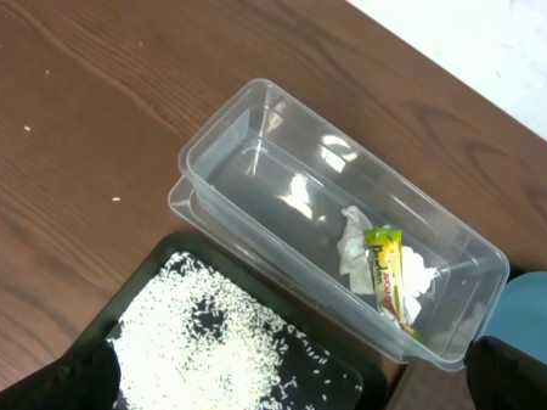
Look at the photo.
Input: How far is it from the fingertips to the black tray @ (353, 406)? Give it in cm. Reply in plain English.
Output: From the end effector fingertips to the black tray @ (353, 406) it is 35.9 cm.
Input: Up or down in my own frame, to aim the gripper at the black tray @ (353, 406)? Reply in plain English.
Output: In the gripper frame, pointing straight at the black tray @ (353, 406) requires the gripper to move down.
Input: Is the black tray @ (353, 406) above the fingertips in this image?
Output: No.
